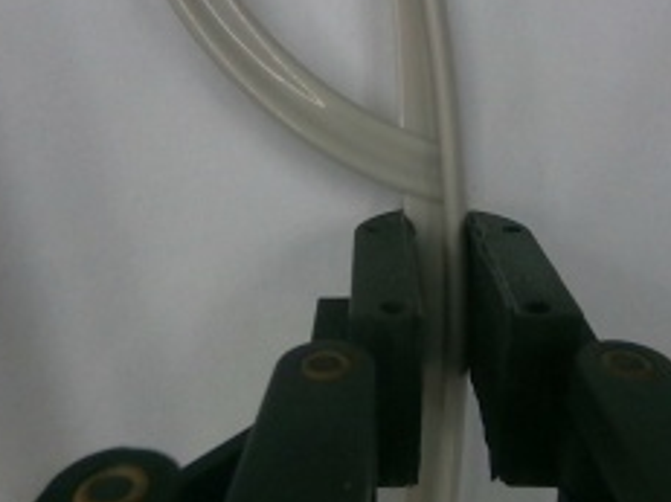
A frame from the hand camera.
In this photo, of pixel (306, 396) and the bar at (431, 134), the more distant one is the bar at (431, 134).
The image puts pixel (36, 352) at a depth of one hundred twenty-three millimetres.
The depth of pixel (437, 158) is ninety-one millimetres.
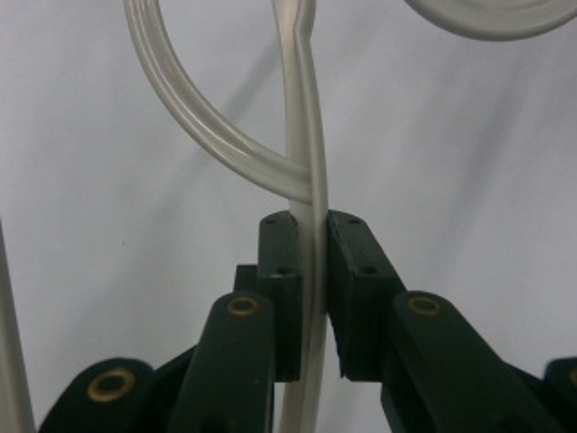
In this photo, of the bar at (311, 224) and pixel (152, 340), the more distant one is pixel (152, 340).
The image puts pixel (321, 282) at a depth of ninety-four millimetres.
The depth of pixel (82, 329) is one hundred sixty-three millimetres.
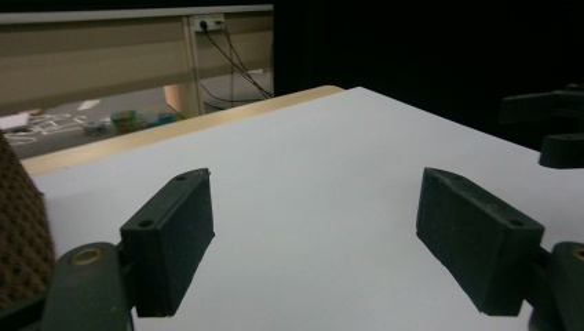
In this photo, of pixel (255, 72) and the basket wall at (19, 228), the more distant one is pixel (255, 72).
The image puts pixel (73, 73) at a depth of one thousand three hundred eighty-eight millimetres.
The depth of pixel (365, 236) is three hundred twenty millimetres.
